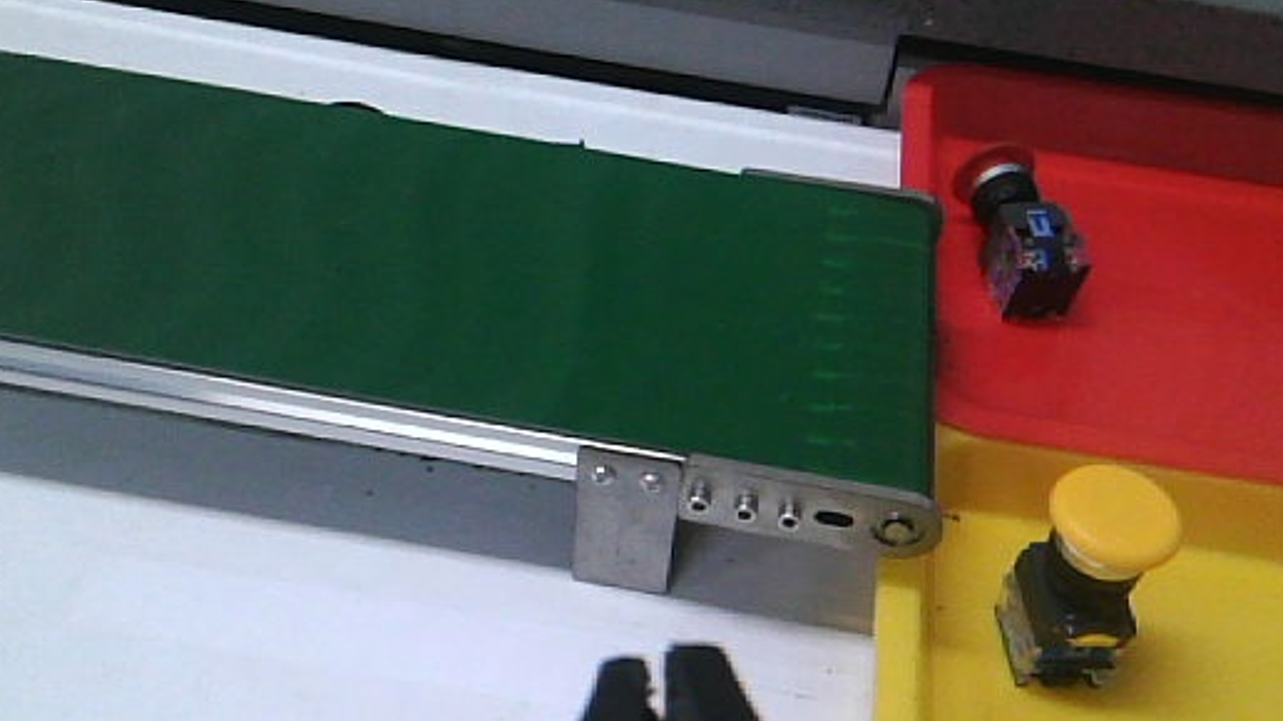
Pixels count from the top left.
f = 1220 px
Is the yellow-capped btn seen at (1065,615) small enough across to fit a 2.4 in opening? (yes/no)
Yes

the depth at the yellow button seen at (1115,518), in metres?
0.358 m

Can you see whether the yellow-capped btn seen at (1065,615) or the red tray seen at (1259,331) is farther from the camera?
The red tray

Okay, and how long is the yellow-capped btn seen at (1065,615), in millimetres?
76 mm

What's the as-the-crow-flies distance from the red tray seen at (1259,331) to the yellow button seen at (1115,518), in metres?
0.226 m

